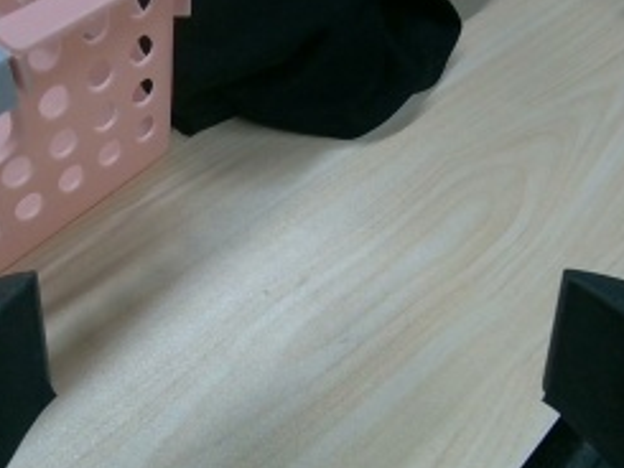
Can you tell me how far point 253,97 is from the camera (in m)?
0.196

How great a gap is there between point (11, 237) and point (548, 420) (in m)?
0.167

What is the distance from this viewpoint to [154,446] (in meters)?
0.142

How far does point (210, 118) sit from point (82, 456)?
12.5 cm

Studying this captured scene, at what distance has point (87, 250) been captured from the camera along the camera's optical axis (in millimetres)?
171

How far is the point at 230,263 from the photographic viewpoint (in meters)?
0.179

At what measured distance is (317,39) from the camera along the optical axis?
0.607 ft

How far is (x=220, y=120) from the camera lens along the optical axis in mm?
212

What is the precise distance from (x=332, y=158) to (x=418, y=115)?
0.047 metres

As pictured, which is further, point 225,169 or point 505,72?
point 505,72

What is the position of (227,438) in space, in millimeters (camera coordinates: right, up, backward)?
(-23, -56, -147)

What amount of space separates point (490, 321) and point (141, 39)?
13.8 cm

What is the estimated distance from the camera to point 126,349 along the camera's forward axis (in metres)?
0.155

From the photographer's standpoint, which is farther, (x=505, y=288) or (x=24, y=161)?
(x=505, y=288)

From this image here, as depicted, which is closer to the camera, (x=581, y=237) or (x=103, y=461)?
(x=103, y=461)

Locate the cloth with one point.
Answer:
(312, 34)

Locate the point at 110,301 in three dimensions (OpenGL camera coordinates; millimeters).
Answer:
(-62, -21, -163)

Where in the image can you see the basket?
(29, 113)

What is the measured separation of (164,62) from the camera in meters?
0.163
